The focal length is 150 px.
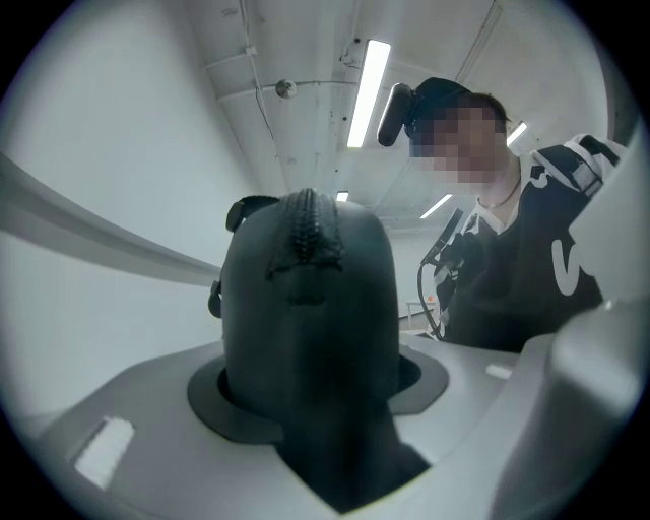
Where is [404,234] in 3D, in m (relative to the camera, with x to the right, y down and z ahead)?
(2.916, -0.873, 5.044)

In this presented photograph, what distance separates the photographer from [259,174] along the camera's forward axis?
2313 mm

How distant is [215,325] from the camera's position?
1.189 m

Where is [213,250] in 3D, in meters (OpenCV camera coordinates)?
(-0.926, -0.070, 1.146)

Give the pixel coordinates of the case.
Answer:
(305,315)

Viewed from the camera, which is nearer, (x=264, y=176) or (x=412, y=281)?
(x=264, y=176)

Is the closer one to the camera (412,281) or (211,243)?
(211,243)

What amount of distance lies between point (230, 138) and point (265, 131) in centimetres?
47.4

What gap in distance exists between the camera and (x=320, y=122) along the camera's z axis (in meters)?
1.657

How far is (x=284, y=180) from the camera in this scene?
2.645 metres

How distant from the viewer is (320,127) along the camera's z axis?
68.26 inches

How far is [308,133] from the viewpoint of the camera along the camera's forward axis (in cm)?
180.7

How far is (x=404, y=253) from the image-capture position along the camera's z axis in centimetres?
477.2

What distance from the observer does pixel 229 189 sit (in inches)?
57.75

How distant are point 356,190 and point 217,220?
2962 mm

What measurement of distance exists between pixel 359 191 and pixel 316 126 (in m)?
1.897

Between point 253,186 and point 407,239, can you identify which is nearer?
point 253,186

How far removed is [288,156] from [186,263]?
6.953ft
